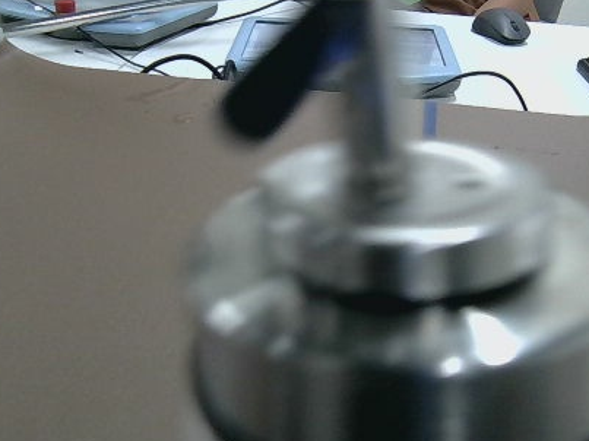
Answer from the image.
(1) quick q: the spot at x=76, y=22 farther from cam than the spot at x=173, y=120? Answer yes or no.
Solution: Yes
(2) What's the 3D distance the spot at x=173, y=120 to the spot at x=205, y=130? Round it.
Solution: Approx. 3 cm
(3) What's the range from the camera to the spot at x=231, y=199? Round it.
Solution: Approx. 41 cm
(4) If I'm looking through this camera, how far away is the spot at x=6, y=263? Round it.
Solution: Approx. 35 cm
